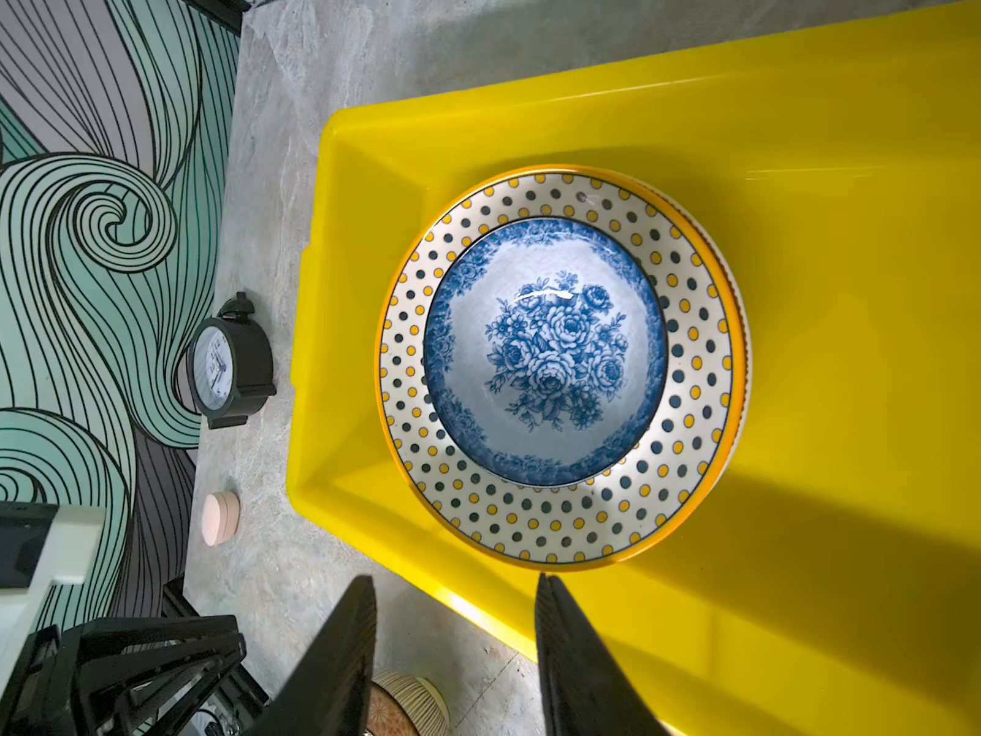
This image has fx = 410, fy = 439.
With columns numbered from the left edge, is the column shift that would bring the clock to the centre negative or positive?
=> positive
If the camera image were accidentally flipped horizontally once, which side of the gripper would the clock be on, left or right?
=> right
